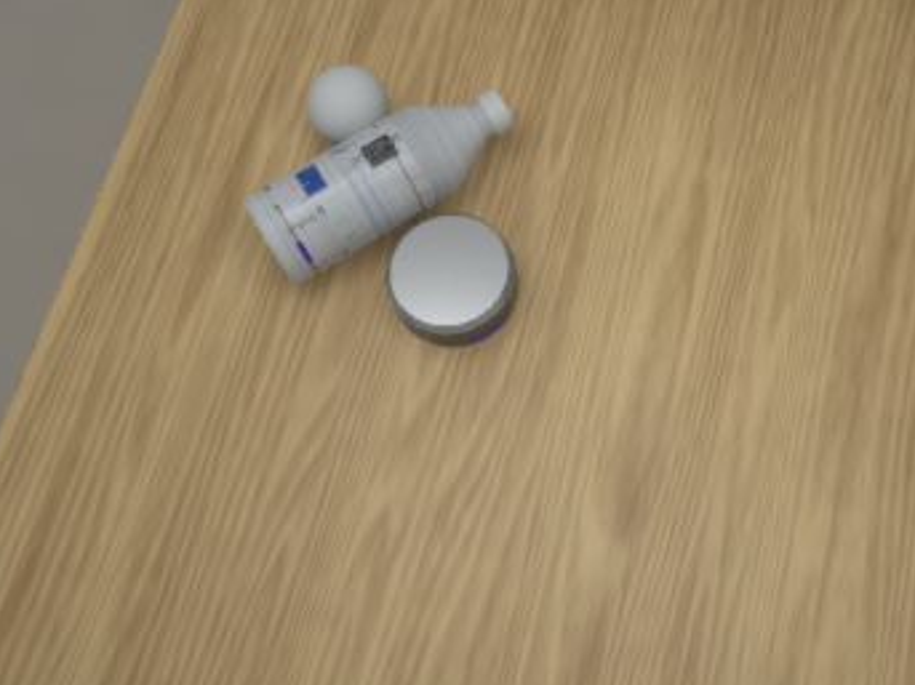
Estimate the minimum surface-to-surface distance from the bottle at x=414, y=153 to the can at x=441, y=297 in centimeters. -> 0.8
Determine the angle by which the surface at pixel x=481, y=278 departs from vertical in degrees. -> 90
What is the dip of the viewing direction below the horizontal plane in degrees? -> 69
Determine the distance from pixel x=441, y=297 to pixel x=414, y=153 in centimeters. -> 9.5
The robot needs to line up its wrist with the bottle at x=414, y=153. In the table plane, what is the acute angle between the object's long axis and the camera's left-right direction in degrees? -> 30
